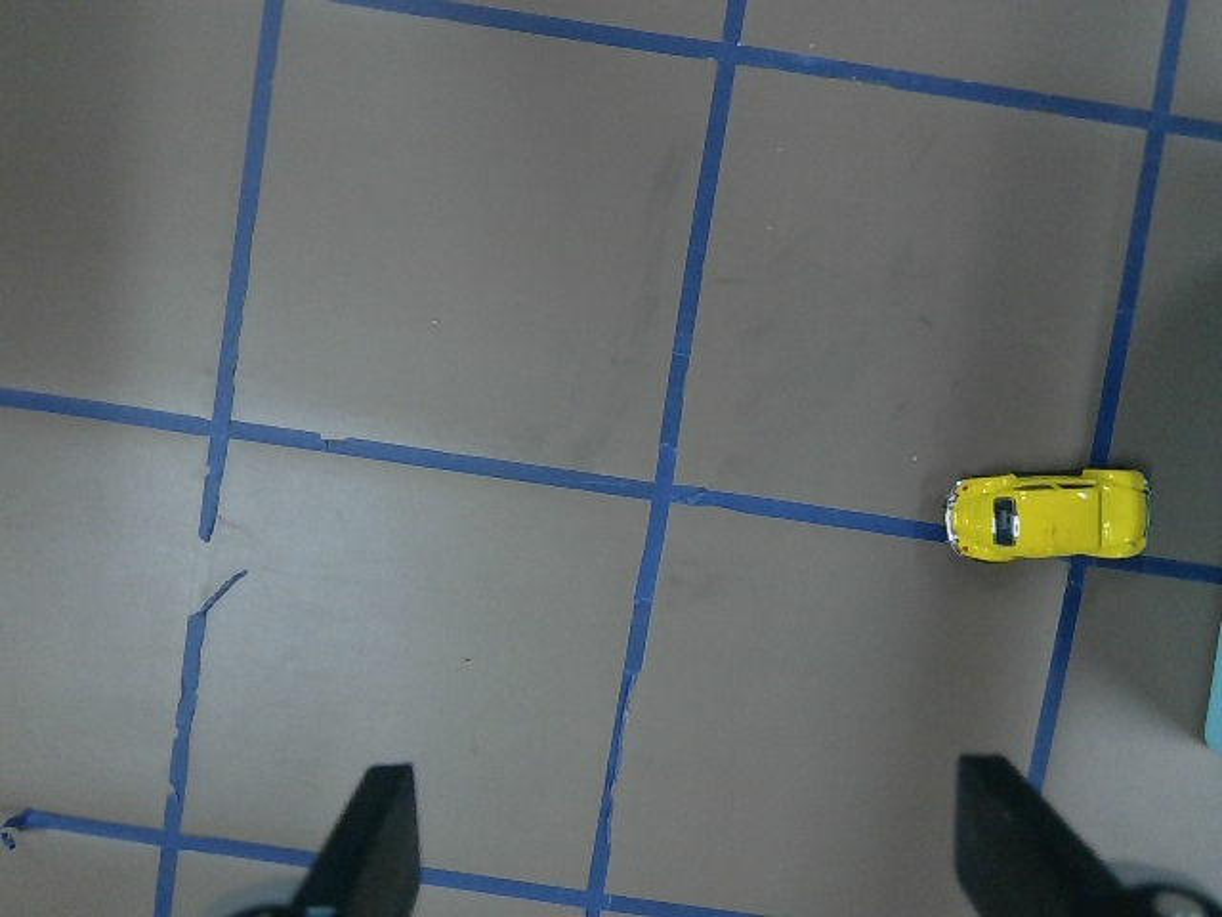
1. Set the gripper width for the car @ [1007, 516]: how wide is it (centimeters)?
Somewhere near 4.2 centimeters.
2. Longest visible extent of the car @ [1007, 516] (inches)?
4.1 inches, roughly.
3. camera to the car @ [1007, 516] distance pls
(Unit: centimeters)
About 46.7 centimeters from the camera.
